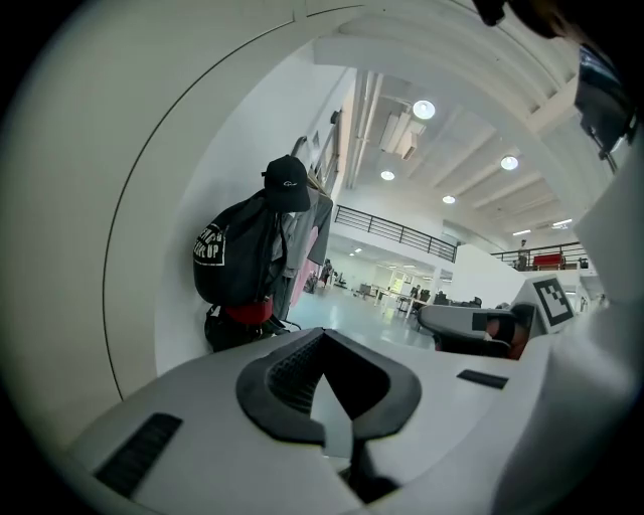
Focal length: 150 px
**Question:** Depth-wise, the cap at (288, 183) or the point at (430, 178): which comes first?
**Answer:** The cap at (288, 183)

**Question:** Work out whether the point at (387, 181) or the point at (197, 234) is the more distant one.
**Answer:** The point at (387, 181)

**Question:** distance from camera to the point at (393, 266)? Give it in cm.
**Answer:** Approximately 670 cm

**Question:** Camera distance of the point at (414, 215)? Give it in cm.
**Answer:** Approximately 606 cm

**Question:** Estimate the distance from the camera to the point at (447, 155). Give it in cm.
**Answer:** Approximately 377 cm

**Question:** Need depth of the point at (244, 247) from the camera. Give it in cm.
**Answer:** Approximately 45 cm

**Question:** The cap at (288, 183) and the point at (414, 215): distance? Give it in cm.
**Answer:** Approximately 713 cm

